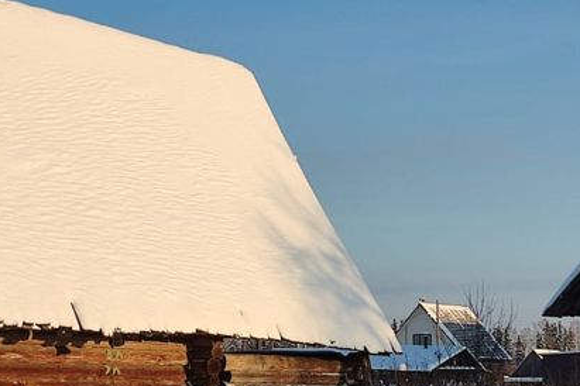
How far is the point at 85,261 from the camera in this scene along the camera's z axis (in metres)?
14.4

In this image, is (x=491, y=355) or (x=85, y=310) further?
(x=491, y=355)

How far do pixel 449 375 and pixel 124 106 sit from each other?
4085 cm

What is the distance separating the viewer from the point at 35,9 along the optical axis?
1983cm

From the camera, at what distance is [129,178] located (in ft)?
55.5

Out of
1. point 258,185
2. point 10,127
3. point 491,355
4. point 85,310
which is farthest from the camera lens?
point 491,355

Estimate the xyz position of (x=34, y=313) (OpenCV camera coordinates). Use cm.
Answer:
(-279, 132, 1304)

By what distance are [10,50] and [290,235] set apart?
16.5 ft

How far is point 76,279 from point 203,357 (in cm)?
241

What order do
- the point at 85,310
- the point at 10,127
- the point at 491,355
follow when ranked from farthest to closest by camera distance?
1. the point at 491,355
2. the point at 10,127
3. the point at 85,310

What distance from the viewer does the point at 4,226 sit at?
1415 cm

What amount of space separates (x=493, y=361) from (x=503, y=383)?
16905 millimetres

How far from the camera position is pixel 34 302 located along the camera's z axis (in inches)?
518

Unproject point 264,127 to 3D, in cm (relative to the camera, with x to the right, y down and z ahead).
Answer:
(-45, -116, 2144)

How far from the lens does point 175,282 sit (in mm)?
15103

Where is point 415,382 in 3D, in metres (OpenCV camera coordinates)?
(5.53, 8.37, 52.61)

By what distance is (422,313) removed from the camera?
228 ft

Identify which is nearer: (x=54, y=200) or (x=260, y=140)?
(x=54, y=200)

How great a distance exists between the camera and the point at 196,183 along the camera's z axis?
17.9 m

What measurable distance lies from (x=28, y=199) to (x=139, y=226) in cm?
160

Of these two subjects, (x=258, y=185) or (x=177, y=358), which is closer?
(x=177, y=358)

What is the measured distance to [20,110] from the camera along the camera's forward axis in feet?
54.6

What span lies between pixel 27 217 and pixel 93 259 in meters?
0.96
